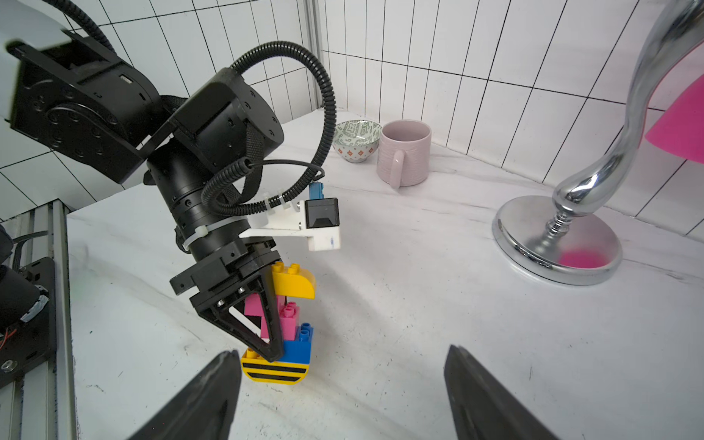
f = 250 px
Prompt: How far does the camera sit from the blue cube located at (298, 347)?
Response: Looks like 242mm.

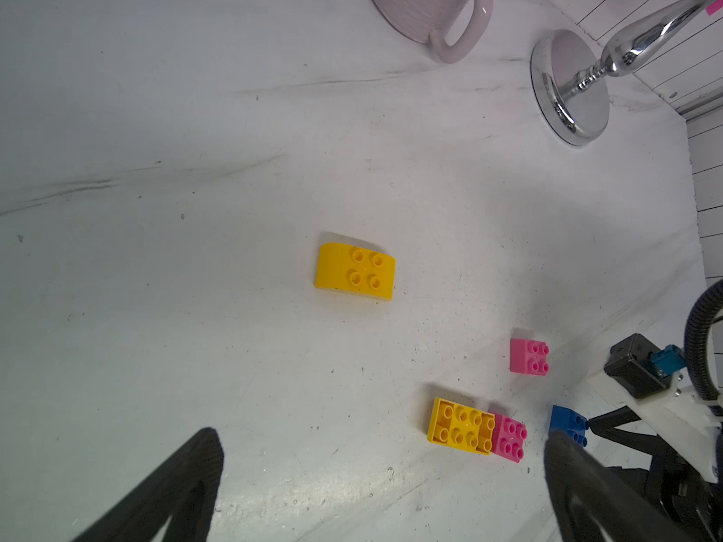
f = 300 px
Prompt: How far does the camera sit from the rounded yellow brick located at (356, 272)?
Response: Looks like 224mm.

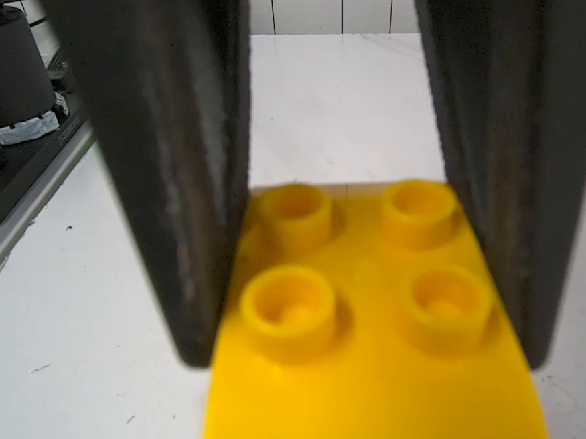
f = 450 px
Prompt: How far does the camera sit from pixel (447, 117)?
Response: Looks like 76mm.

